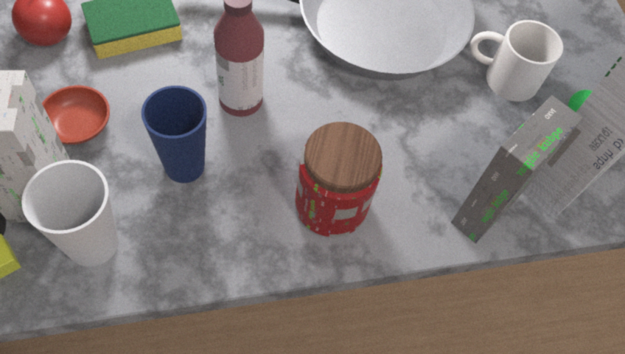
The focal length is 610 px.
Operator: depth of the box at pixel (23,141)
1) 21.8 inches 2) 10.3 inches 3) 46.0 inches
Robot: 1
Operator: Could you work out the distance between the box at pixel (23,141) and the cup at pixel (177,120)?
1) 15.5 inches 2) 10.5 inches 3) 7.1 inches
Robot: 3
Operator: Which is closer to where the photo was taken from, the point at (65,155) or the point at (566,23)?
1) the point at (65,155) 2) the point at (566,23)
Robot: 1
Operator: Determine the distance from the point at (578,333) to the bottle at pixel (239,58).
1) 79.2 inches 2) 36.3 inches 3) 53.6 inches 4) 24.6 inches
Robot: 3
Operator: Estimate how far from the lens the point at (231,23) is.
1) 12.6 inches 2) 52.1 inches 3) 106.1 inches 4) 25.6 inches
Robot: 4
